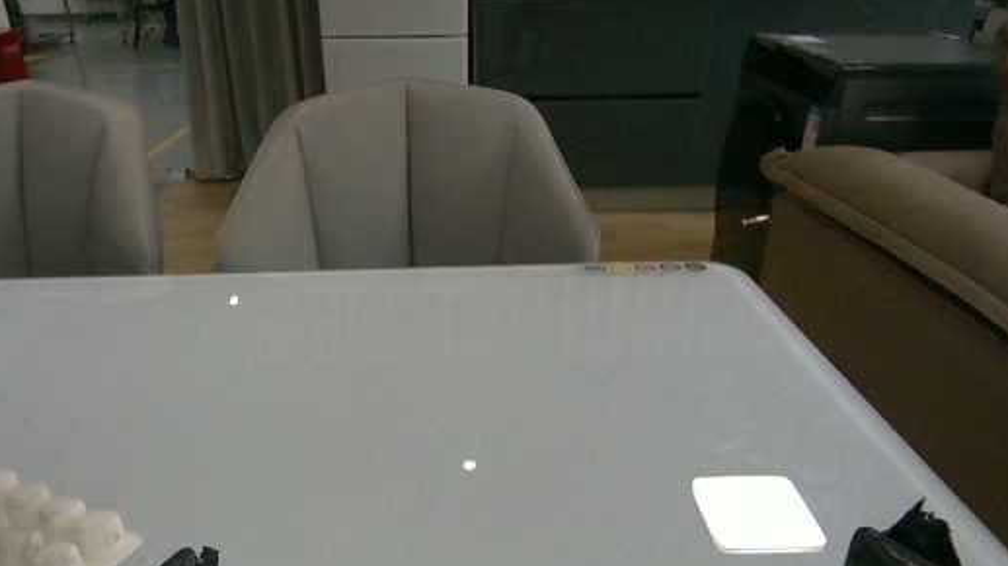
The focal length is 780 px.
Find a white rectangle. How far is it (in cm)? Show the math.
Location: (751, 512)
Edges: (702, 515), (812, 515)
Span in pixels = 812 - 702 = 110 px
True span ≈ 7.3 cm
Distance from the camera = focal length * true span / span in pixels = 780 * 7.3 / 110 = 51.8 cm
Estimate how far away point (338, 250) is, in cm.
102.0
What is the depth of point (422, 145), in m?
1.002
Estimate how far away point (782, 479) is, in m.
0.547
